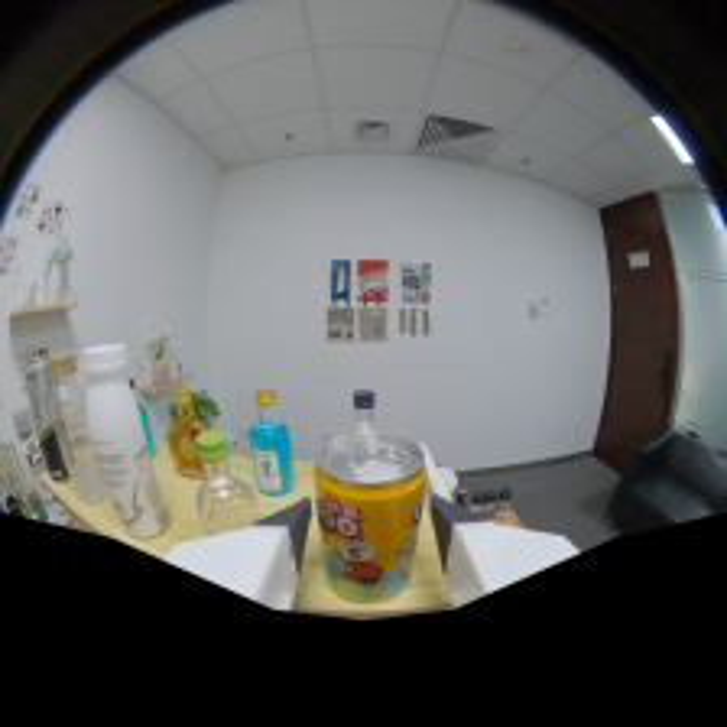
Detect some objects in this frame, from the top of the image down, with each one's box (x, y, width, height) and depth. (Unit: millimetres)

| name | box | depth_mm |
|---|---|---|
| wall poster | [357, 260, 32, 45] | 1868 |
| wall poster | [402, 263, 30, 42] | 1873 |
| blue liquid bottle | [250, 389, 45, 108] | 229 |
| amber liquid bottle | [169, 389, 39, 91] | 241 |
| green potted plant | [169, 389, 52, 39] | 1318 |
| clear glass bottle | [351, 389, 25, 46] | 234 |
| clear glass bottle | [195, 432, 65, 104] | 132 |

